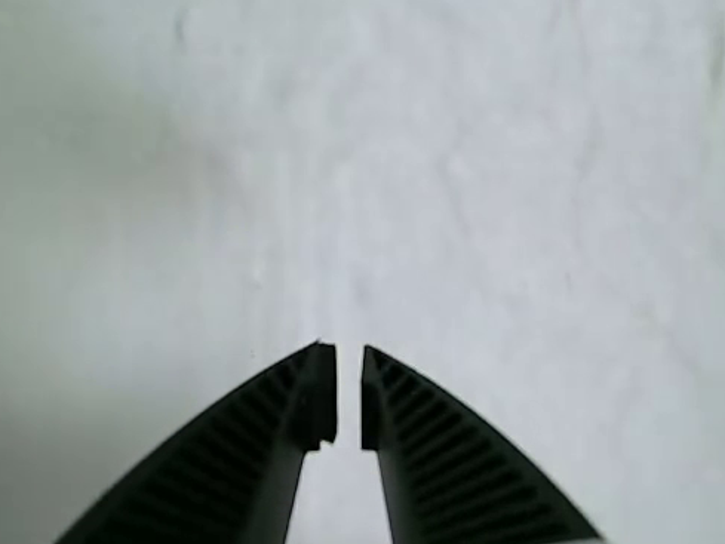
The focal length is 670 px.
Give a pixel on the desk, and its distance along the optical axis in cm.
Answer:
(562, 137), 17.5 cm

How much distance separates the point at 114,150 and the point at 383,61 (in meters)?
0.08

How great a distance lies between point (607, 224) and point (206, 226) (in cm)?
11.0

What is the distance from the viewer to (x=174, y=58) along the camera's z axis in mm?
179

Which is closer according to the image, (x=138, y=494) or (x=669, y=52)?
(x=138, y=494)

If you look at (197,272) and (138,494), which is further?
(197,272)

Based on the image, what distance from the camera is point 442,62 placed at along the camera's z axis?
173 mm

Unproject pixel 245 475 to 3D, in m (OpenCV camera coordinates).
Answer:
(-0.017, 0.029, 0.096)

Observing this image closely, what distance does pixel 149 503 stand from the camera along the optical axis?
0.09 m

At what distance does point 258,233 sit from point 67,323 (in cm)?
6.4

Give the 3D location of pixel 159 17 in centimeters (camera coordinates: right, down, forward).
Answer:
(-5.3, -6.7, 17.7)

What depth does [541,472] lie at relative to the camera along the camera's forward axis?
0.10 metres

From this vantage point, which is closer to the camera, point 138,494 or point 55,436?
point 138,494

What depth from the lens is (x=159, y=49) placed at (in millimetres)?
179

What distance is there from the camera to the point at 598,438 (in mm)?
194

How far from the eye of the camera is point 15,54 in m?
0.18

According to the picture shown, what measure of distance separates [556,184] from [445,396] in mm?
86

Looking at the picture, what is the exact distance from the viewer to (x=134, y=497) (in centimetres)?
9.1
